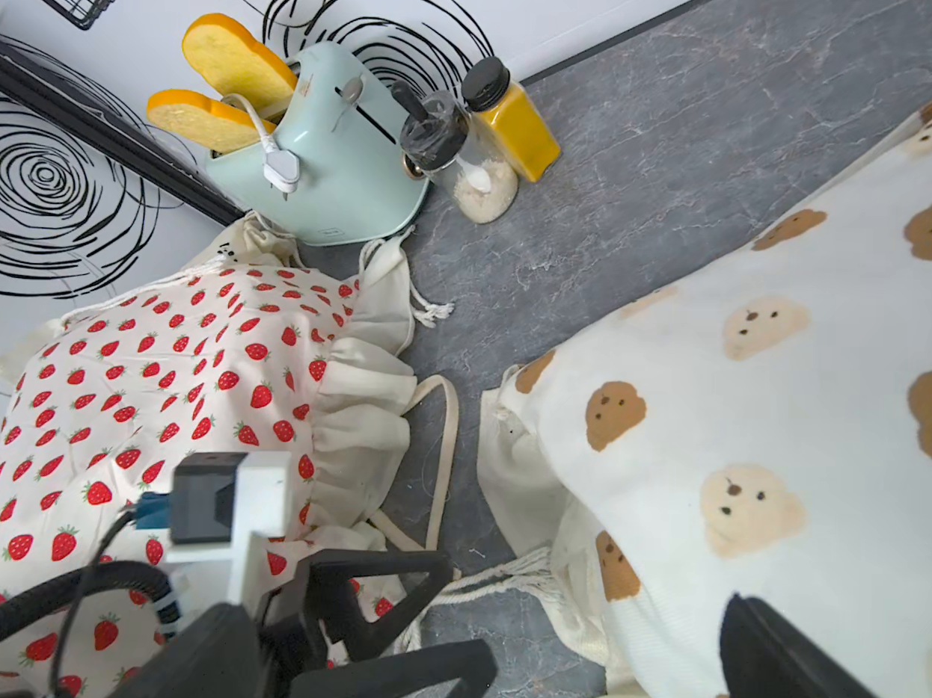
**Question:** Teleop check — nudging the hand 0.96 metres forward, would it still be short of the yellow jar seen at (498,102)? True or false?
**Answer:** false

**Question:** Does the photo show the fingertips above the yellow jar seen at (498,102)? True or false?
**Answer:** false

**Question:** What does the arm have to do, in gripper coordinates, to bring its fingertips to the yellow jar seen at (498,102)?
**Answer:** right 0.005 metres, then up 0.065 metres, then forward 0.406 metres

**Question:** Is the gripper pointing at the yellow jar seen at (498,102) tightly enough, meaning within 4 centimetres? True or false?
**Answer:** false

